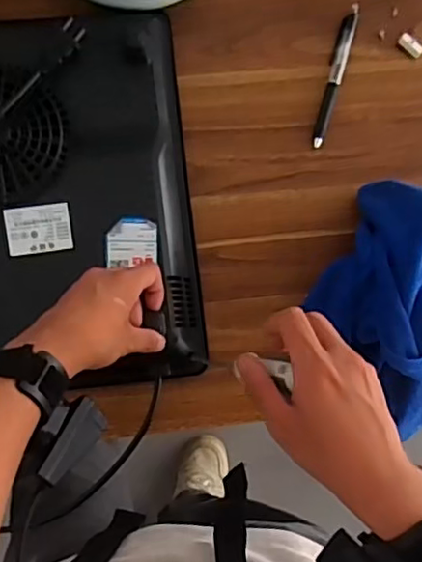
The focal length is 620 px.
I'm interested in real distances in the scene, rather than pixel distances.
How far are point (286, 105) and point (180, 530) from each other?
425mm

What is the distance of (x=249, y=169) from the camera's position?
0.637 metres

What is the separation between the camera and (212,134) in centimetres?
63.9

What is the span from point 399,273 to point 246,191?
0.582ft

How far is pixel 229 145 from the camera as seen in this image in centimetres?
64.0

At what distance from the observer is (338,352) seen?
39.2 cm

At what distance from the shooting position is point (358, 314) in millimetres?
575

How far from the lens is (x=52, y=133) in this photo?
0.579m

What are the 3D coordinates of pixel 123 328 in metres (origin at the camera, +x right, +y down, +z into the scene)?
(-0.068, 0.040, 0.482)

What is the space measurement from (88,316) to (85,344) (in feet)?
0.076

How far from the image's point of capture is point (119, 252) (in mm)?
561

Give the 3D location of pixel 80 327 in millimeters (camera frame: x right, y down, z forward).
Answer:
(-92, 35, 439)

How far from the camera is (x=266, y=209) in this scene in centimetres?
63.4

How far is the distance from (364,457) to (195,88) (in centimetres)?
41.7

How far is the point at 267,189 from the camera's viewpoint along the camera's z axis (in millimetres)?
637

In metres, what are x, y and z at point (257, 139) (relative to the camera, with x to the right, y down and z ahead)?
(0.046, -0.135, 0.643)

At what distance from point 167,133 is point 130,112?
0.038 m

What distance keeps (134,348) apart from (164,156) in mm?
188
